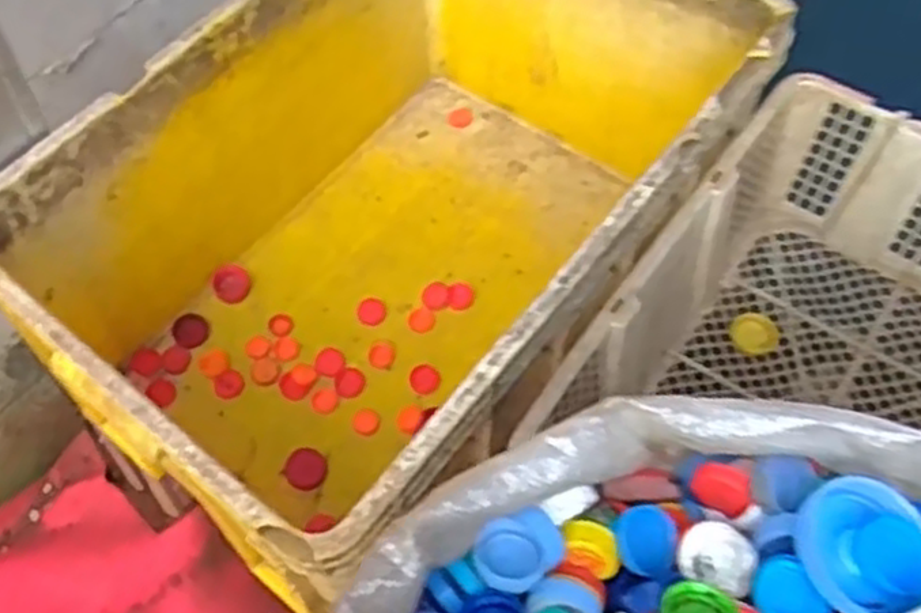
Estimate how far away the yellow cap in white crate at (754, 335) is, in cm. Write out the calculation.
Edge pixels: (728, 334), (780, 334)
Physical size ≈ 4.9 cm
Size in pixels = 780 - 728 = 52 px
Focal length ≈ 930 px
Distance from the camera = focal length × physical size / size in pixels = 930 × 4.9 / 52 = 87.6 cm
